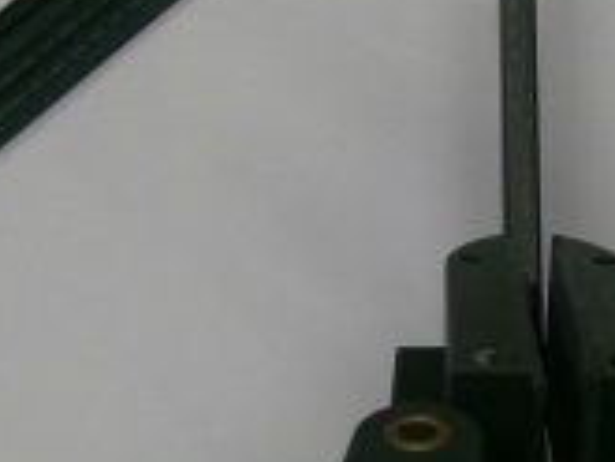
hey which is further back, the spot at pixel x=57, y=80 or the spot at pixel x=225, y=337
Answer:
the spot at pixel x=57, y=80
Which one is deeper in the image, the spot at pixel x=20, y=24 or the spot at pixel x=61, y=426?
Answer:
the spot at pixel x=20, y=24
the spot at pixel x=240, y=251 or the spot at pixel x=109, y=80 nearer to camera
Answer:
the spot at pixel x=240, y=251
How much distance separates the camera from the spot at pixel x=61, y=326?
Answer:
about 15 cm
